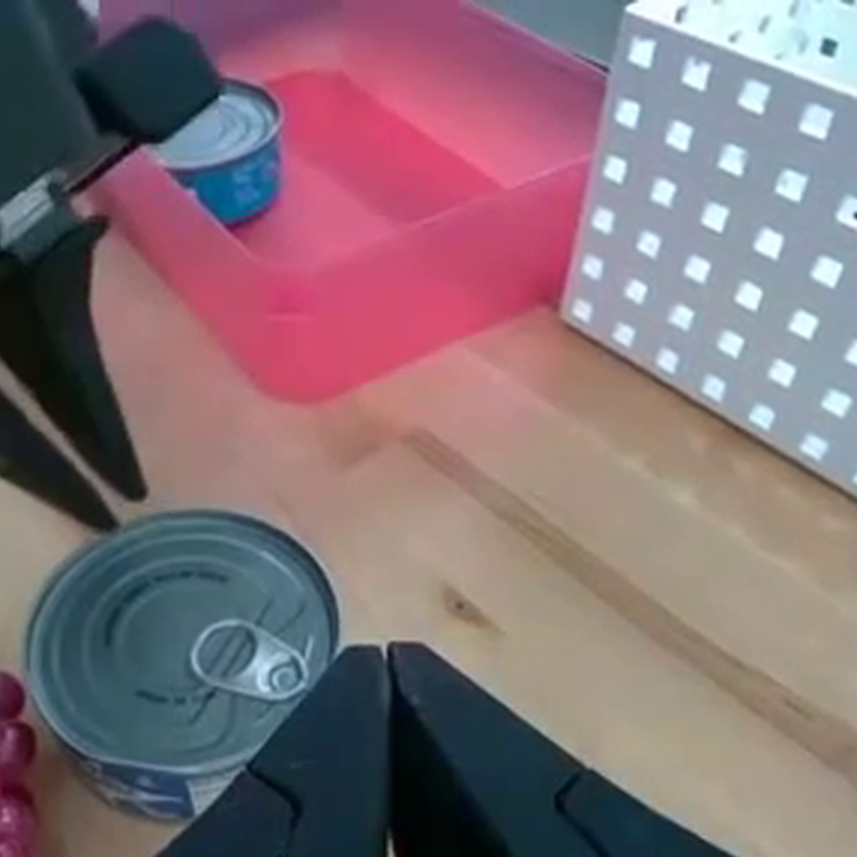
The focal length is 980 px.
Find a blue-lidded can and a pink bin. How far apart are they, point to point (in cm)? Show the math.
Blue-lidded can: pixel (184, 624), depth ≈ 26.8 cm
Pink bin: pixel (412, 241), depth ≈ 32.9 cm
Offset in the image plane ≈ 14.1 cm
Depth offset = 32.9 - 26.8 = 6.1 cm
Total distance = sqrt(offset in the image plane^2 + depth offset^2) = sqrt(14.1^2 + 6.1^2) = 15.4 cm
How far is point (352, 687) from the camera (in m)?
0.09
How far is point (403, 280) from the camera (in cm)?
34.2
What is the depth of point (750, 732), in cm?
27.6
